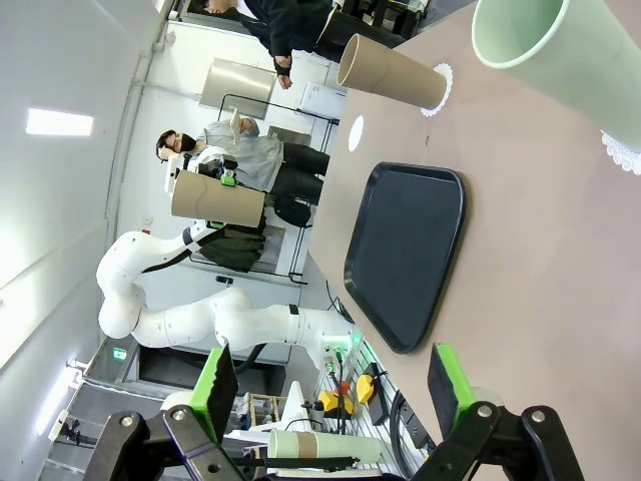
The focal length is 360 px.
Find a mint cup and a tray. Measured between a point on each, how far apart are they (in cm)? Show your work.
Mint cup: pixel (561, 60), depth ≈ 13.8 cm
Tray: pixel (408, 252), depth ≈ 54.9 cm
Gap in the image plane ≈ 9.9 cm
Depth gap = 54.9 - 13.8 = 41.1 cm
Straight-line distance = sqrt(gap in the image plane^2 + depth gap^2) = sqrt(9.9^2 + 41.1^2) = 42.3 cm
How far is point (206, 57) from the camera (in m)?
3.690
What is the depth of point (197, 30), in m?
3.560
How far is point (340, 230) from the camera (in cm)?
89.4
